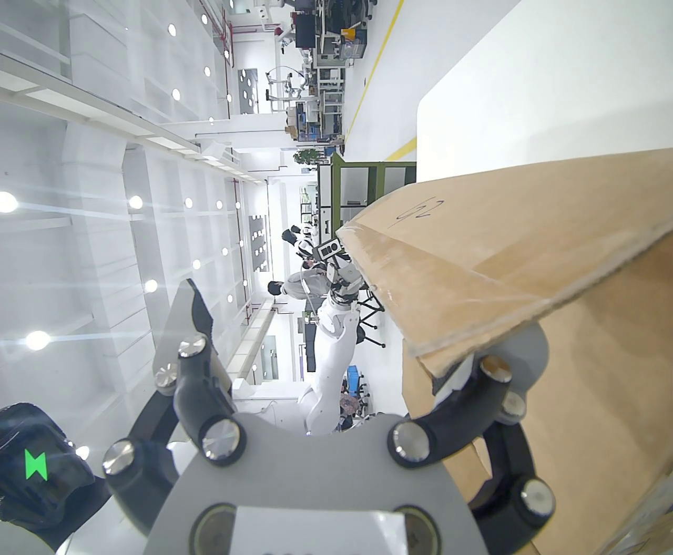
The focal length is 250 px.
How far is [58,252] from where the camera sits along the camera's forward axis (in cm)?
329.7

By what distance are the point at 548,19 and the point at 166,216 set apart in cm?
595.1

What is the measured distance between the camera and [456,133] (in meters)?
0.491

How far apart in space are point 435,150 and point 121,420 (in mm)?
5927

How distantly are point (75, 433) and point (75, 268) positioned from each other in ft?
8.136

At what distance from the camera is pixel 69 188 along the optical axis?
3416 millimetres

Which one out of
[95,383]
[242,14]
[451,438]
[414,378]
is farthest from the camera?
[242,14]

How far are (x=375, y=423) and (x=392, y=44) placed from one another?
3.565m

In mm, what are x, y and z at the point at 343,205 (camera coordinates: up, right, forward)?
(516, 116, 2109)

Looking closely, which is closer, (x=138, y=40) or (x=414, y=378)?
(x=414, y=378)

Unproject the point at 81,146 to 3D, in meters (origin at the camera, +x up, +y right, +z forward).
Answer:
(1.833, -3.758, 3.542)

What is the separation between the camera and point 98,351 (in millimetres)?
3807

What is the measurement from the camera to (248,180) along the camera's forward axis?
6.618 metres

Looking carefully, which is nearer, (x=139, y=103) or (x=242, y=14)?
(x=139, y=103)

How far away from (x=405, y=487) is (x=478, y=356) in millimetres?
41

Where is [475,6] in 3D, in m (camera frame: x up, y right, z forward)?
(1.479, 0.836, 1.270)

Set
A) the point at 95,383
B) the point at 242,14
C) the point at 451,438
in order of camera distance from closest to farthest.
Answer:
the point at 451,438 → the point at 95,383 → the point at 242,14

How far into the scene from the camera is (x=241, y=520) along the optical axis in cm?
4.4

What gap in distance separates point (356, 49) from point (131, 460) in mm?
4807

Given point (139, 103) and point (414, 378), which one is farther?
point (139, 103)

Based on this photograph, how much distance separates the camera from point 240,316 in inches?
269.72

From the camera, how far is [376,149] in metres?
3.300

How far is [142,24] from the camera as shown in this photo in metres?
3.895
